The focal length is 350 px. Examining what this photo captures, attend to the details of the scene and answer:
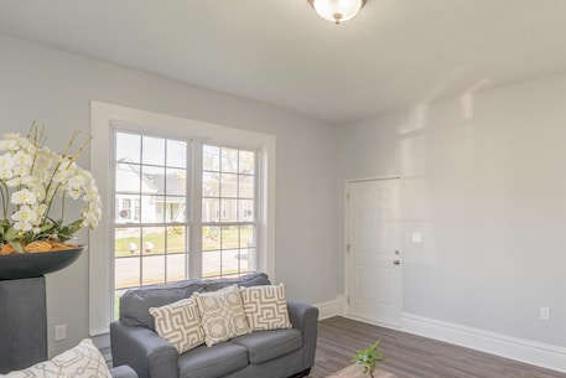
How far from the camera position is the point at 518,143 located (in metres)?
3.38

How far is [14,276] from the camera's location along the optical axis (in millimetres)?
1982

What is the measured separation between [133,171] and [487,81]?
3.59 meters

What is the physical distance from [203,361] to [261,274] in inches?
49.8

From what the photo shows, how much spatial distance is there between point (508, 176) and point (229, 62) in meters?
2.97

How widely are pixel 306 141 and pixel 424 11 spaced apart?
8.71ft

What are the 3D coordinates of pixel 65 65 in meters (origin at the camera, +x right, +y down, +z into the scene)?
(-1.78, -1.02, 3.15)

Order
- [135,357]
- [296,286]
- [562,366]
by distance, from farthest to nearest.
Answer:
1. [296,286]
2. [562,366]
3. [135,357]

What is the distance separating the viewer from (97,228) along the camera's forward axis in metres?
3.16

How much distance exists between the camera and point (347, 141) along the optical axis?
509cm

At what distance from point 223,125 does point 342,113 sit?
63.7 inches

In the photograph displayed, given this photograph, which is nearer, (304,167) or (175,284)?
(175,284)

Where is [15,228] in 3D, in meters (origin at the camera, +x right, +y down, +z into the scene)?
(-1.38, 0.21, 1.97)

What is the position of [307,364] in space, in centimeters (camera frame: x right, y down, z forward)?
(23, 157, 304)

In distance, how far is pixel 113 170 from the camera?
3392 mm

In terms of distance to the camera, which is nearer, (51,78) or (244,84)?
(51,78)

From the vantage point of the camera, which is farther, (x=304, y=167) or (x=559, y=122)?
(x=304, y=167)

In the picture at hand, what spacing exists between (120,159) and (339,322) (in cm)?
331

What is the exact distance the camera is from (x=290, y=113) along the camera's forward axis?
15.3ft

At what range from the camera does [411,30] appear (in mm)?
2547

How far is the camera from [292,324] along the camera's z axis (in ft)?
10.2

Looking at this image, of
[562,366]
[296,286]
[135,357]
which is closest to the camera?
[135,357]

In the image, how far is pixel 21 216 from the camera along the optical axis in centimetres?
196
